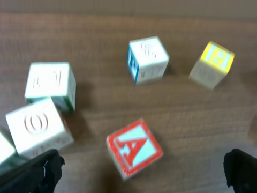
The z-distance from the camera to the cube at pixel (134, 147) is 0.13 m.
The z-distance from the camera to pixel (169, 107) is 0.17 m.
The z-distance from the camera to pixel (178, 43) is 0.21 m.
